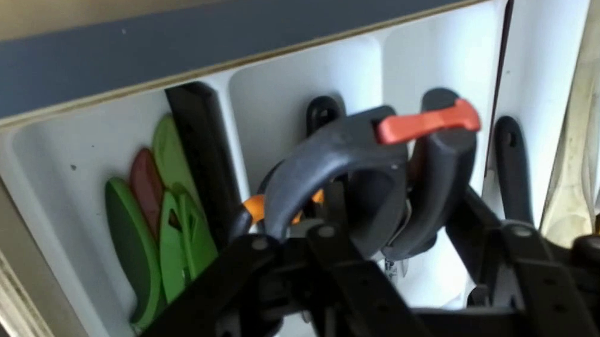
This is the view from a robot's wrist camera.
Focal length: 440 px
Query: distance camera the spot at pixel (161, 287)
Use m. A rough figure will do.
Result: approx. 0.28 m
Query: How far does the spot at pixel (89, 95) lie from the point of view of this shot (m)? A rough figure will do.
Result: approx. 0.13 m
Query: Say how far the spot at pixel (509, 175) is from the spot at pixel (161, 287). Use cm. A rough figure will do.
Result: approx. 31 cm
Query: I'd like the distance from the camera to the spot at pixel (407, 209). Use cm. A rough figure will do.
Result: approx. 15 cm
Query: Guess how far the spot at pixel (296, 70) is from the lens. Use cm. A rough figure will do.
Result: approx. 27 cm
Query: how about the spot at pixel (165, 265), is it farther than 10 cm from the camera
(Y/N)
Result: Y
